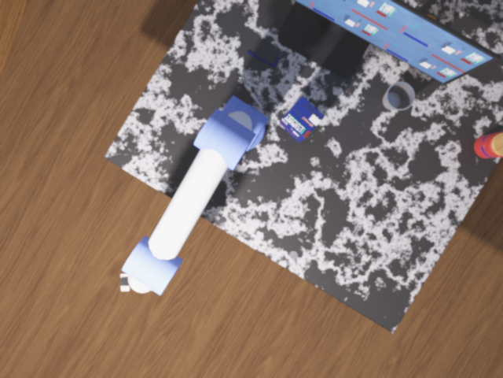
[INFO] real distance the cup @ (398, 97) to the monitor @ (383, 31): 32 cm.
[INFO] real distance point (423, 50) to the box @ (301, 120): 31 cm.
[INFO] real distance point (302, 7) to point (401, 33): 41 cm.
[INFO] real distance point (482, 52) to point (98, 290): 170 cm.
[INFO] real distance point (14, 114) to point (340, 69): 130 cm.
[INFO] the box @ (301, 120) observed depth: 169 cm.
